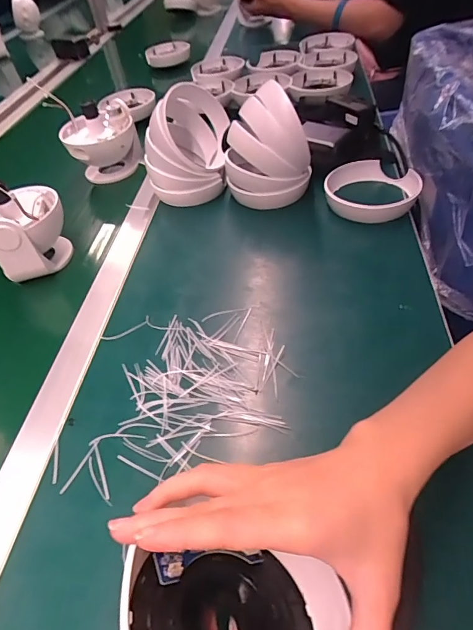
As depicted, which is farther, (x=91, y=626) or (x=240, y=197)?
(x=240, y=197)

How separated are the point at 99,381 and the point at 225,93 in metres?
0.67

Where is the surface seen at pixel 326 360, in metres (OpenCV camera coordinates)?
(0.084, 0.043, 0.380)

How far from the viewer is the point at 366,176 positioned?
0.58 meters

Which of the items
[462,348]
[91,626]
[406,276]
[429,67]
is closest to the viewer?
[91,626]

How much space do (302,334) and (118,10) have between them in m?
2.70

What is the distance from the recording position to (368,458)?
0.23 metres

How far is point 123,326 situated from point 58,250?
203 mm

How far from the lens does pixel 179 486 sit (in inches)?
8.55

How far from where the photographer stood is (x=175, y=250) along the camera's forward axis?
1.758ft

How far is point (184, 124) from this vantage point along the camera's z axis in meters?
0.61

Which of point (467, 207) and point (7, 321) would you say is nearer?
point (467, 207)

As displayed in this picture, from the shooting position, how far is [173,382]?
37.7 centimetres

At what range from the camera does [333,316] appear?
16.55 inches

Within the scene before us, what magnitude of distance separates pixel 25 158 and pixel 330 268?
1.950 ft

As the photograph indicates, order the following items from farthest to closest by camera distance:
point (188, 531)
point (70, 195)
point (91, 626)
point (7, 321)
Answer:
1. point (7, 321)
2. point (70, 195)
3. point (91, 626)
4. point (188, 531)

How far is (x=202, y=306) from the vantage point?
0.44 metres

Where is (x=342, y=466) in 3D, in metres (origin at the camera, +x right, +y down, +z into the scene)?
(0.057, 0.082, 0.219)

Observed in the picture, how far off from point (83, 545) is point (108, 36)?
5.904 feet

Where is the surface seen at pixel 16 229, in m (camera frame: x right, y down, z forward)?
(-0.251, -0.097, 0.454)

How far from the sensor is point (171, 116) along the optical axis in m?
0.59

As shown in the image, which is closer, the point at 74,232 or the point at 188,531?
the point at 188,531

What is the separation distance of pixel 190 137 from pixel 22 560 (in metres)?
0.57
